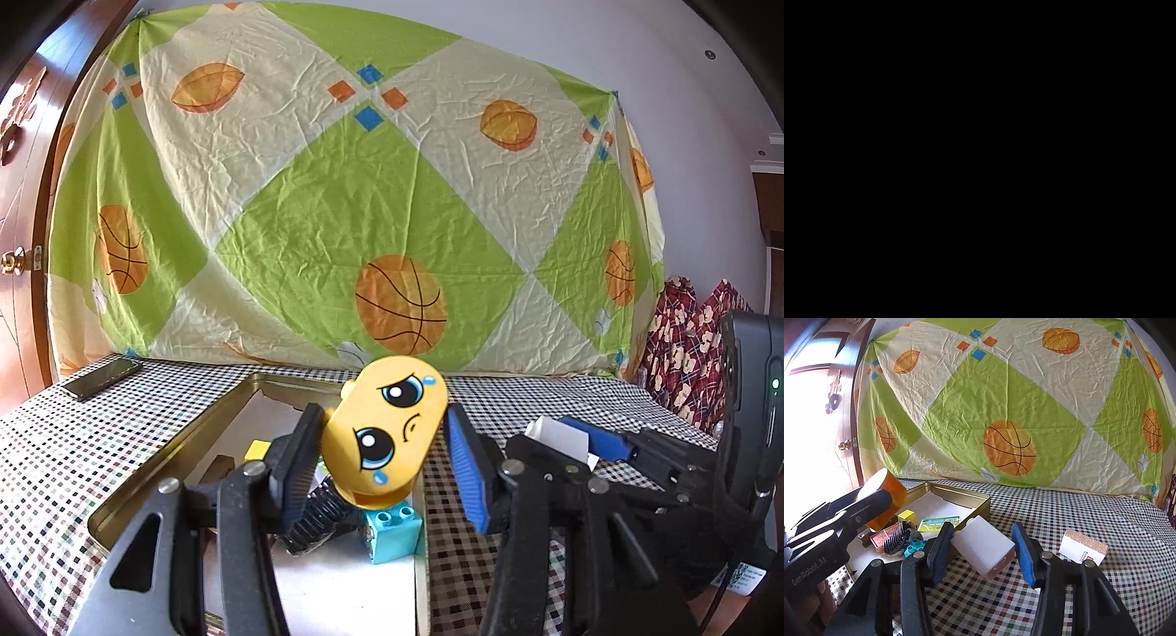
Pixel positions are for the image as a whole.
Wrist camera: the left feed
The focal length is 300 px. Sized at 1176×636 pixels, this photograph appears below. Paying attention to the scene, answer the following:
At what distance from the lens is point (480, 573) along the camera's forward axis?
0.494ft

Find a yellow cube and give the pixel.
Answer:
(257, 448)

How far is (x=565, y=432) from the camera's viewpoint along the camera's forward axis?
0.149 metres

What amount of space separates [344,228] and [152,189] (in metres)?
0.358

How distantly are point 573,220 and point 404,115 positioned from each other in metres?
0.391

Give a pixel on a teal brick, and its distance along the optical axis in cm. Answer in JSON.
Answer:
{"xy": [395, 532], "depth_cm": 15.2}

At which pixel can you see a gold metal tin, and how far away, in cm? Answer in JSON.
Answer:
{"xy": [196, 436], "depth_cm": 21.7}

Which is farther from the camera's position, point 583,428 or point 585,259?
point 585,259

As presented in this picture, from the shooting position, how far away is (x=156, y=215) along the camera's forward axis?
1.203 feet

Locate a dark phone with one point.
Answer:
(101, 380)

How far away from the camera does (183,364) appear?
44.9cm

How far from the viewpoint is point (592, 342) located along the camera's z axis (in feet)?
1.836

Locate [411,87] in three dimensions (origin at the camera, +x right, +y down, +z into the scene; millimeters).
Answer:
(48, -426, 384)

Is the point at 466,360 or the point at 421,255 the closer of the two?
the point at 421,255

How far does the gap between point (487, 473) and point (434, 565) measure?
0.152 m

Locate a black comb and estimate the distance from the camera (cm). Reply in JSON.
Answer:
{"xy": [314, 519], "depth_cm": 15.6}

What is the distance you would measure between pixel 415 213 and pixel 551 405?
0.389 m

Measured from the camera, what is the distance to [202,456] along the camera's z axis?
0.222 m

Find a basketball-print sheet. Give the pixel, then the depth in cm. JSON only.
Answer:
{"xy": [343, 196], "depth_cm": 41.3}

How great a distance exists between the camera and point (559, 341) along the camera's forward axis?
0.542 m

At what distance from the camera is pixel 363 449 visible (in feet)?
0.324

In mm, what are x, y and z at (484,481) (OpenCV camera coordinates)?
(27, 39, 70)

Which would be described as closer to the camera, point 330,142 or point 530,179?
point 330,142
